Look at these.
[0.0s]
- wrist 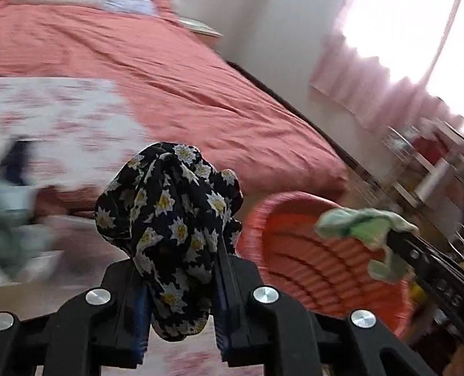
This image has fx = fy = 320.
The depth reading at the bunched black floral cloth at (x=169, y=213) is ten centimetres.
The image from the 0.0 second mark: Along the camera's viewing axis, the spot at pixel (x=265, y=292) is eight centimetres out.
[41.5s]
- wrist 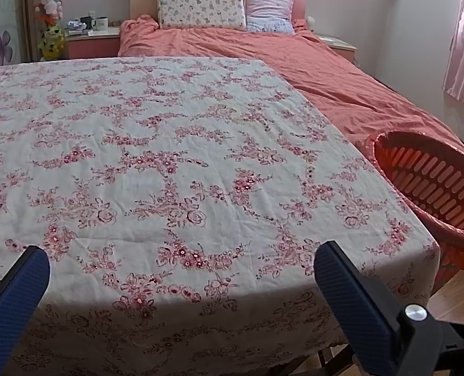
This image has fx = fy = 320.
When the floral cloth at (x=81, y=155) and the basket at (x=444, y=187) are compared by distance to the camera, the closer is the floral cloth.
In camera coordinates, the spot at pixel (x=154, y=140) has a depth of thirty-six centimetres.
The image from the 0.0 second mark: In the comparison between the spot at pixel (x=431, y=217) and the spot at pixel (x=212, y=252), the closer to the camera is the spot at pixel (x=212, y=252).
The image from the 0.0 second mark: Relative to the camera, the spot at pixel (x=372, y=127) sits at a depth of two hundred thirty-one centimetres.
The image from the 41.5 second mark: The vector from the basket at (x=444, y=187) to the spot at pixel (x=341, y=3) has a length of two hundred eighty-one centimetres.
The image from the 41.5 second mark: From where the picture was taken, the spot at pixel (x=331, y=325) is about thirty centimetres away.
